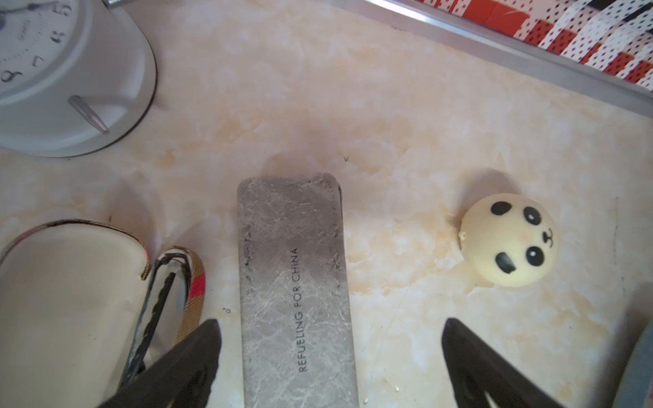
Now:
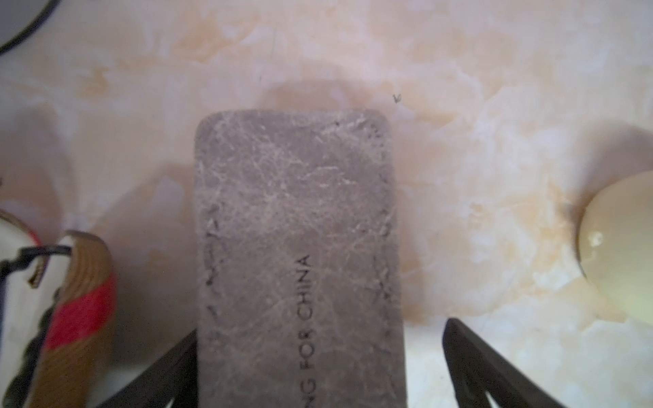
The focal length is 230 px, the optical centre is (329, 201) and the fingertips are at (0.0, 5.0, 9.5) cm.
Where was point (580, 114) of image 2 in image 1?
[455, 163]
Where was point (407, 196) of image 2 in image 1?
[354, 216]
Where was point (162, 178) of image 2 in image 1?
[206, 212]
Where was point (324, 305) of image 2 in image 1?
[305, 273]
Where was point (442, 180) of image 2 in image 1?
[375, 205]
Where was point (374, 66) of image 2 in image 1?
[332, 141]
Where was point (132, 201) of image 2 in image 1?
[191, 226]
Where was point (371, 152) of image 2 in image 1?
[327, 195]
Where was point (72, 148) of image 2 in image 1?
[154, 197]
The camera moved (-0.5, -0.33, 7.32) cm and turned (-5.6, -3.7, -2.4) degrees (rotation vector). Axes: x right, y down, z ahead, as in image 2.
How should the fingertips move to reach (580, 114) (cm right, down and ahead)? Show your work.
Same point in image 1: (455, 163)
Lens distortion: small
With the camera's turn undone = (455, 163) rotated by (5.6, 3.7, 2.4) degrees = (480, 143)
Disparity in x = 480 - 580 = -100 px
Pixels from centre = 480 - 329 = 151 px
Depth = (focal length * move right - pixels from centre * move ahead) / disparity = (230 * (-0.5) - 151 * 7.32) / (-100) = (-115 - 1105.32) / (-100) = -1220.32 / (-100) = 12.2 cm
Right of the camera ~ 13.4 cm
Down from the camera ~ -4.3 cm
Offset = (right, down, depth) - fingertips = (13.4, -4.3, 12.2) - (0.0, 5.0, 9.5) = (13.4, -9.3, 2.7) cm
Between the fingers? no
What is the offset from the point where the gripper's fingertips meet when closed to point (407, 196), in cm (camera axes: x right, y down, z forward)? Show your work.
Same point in image 1: (354, 216)
Lens distortion: small
With the camera's turn undone = (354, 216) rotated by (5.6, 3.7, 2.4) degrees = (369, 195)
Disparity in x = 369 - 407 = -38 px
Pixels from centre = 369 - 329 = 40 px
Depth = (focal length * move right - pixels from centre * move ahead) / disparity = (230 * (-0.5) - 40 * 7.32) / (-38) = (-115 - 292.8) / (-38) = -407.8 / (-38) = 10.7 cm
Right of the camera = (x - centre x) * depth / focal length = (407 - 329) * 10.7 / 230 = 3.6 cm
Down from the camera = (y - centre y) * depth / focal length = (196 - 201) * 10.7 / 230 = -0.2 cm
Offset = (right, down, depth) - fingertips = (3.6, -0.2, 10.7) - (0.0, 5.0, 9.5) = (3.6, -5.2, 1.2) cm
Between the fingers? no
